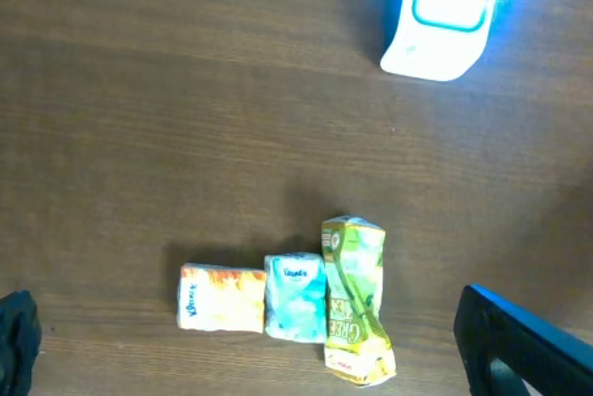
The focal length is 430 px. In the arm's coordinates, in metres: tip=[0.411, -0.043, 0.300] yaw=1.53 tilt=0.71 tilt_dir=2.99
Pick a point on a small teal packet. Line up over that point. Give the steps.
Small teal packet: at (297, 282)
Spot straight below the gripper: (218, 280)
Gap right in the image ≈ 0.069 m
Gap up in the image ≈ -0.001 m
Image right, in the arm's axes = (cos(yaw), sin(yaw)) = (cos(1.53), sin(1.53)) = (0.041, 0.999)
Image up, in the arm's axes = (-sin(yaw), cos(yaw)) = (-0.999, 0.041)
Move = gap right * image right + gap up * image up = 0.069 * (0.041, 0.999) + (-0.001) * (-0.999, 0.041) = (0.004, 0.069) m
Goal = tip + move = (0.411, -0.043) + (0.004, 0.069) = (0.415, 0.026) m
Length of the move = sqrt(0.004^2 + 0.069^2) = 0.069 m
Lined up already (within 0.02 m)? 0.069 >= 0.02, so no
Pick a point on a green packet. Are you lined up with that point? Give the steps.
Green packet: at (358, 344)
Spot straight below the gripper: (218, 280)
Gap right in the image ≈ 0.117 m
Gap up in the image ≈ -0.050 m
Image right, in the arm's axes = (cos(yaw), sin(yaw)) = (cos(1.53), sin(1.53)) = (0.041, 0.999)
Image up, in the arm's axes = (-sin(yaw), cos(yaw)) = (-0.999, 0.041)
Move = gap right * image right + gap up * image up = 0.117 * (0.041, 0.999) + (-0.050) * (-0.999, 0.041) = (0.055, 0.115) m
Goal = tip + move = (0.411, -0.043) + (0.055, 0.115) = (0.466, 0.072) m
Length of the move = sqrt(0.055^2 + 0.115^2) = 0.127 m
Lined up (within 0.02 m)? 0.127 >= 0.02, so no
